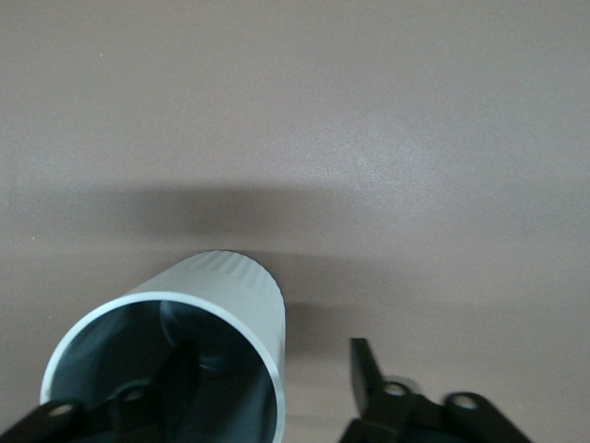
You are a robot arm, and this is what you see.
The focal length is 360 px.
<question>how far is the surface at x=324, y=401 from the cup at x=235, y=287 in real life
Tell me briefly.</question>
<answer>approx 109mm</answer>
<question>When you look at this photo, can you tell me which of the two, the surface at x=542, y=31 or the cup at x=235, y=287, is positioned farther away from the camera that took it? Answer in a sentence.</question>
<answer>The surface at x=542, y=31 sits farther back.</answer>
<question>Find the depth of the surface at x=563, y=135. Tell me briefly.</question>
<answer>Approximately 205mm.</answer>
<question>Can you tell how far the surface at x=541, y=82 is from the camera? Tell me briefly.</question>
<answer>202mm or so.</answer>
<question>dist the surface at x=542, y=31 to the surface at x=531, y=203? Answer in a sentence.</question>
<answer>They're about 97mm apart.</answer>
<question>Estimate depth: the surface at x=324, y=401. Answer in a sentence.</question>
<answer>Its depth is about 219mm.</answer>
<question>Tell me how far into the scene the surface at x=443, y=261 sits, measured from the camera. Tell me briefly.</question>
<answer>Somewhere near 211mm.</answer>
